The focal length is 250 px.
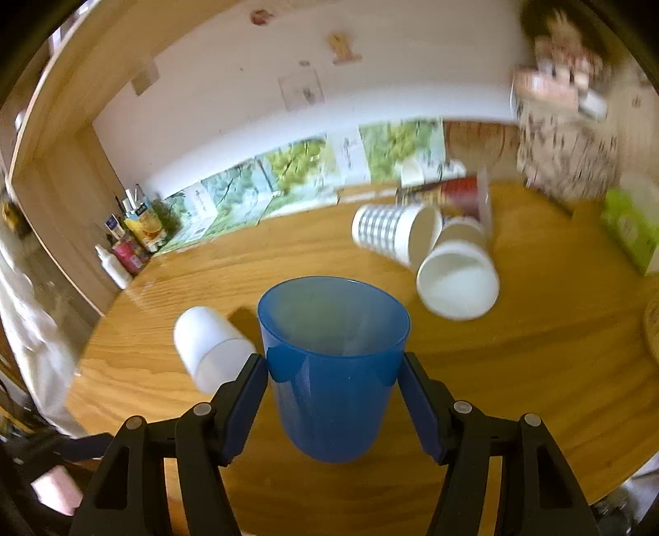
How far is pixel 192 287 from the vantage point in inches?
14.62

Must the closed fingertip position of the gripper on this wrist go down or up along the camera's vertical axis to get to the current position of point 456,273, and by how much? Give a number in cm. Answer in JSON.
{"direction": "up", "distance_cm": 5.1}

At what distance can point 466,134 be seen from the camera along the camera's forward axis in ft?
1.189

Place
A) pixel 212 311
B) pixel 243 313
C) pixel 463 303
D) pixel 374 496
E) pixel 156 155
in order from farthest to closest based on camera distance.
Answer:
pixel 156 155
pixel 243 313
pixel 212 311
pixel 463 303
pixel 374 496

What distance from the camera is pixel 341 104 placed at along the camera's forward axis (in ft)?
1.183

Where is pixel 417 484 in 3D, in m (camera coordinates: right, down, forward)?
(0.059, 0.136, 0.134)

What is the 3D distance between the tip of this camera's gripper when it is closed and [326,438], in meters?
0.041

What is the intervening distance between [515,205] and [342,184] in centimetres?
32.0

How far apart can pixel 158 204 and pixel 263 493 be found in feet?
2.259

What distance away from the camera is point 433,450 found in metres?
0.063

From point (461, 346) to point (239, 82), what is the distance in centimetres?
53.5

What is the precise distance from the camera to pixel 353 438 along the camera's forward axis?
0.103 metres

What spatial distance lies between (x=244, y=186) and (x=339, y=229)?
284 millimetres

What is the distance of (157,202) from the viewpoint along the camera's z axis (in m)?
0.530

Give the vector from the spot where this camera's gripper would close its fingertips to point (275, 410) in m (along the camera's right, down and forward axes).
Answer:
(-0.053, 0.069, 0.075)

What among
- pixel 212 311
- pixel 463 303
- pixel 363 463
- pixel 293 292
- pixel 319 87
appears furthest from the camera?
pixel 319 87

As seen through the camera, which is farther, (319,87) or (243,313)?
(319,87)

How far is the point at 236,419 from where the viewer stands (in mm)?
73

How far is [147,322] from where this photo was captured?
349 millimetres

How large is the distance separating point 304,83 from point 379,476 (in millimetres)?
539

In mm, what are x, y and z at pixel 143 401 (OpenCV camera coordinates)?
(-248, 144, 239)

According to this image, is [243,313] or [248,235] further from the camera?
[248,235]

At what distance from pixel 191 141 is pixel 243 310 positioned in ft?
1.361

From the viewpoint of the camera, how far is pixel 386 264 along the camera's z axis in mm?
289

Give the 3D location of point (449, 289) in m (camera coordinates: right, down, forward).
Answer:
(0.100, -0.002, 0.202)

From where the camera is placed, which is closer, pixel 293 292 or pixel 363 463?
pixel 293 292

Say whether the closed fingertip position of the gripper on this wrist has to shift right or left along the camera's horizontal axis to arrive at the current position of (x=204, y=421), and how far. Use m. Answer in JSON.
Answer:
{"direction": "left", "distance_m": 0.042}
